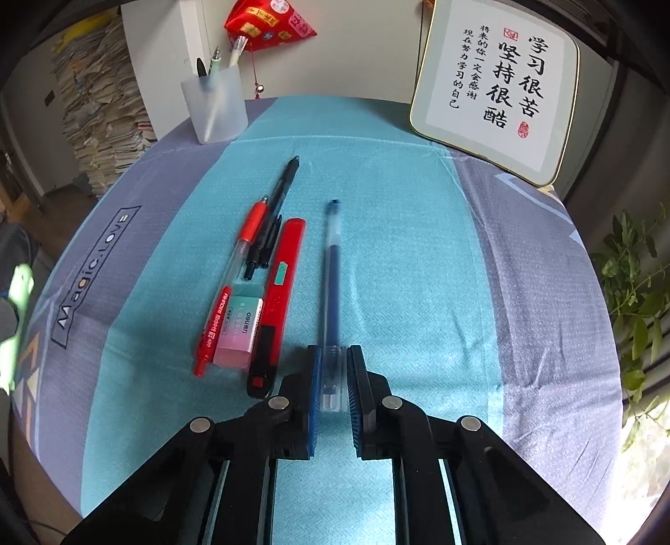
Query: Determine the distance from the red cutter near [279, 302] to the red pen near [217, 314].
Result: Around 3.5 cm
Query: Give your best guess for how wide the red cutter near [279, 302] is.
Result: Around 1.5 cm
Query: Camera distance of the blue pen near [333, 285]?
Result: Around 14.9 cm
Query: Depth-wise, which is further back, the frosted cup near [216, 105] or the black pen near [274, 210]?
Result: The frosted cup
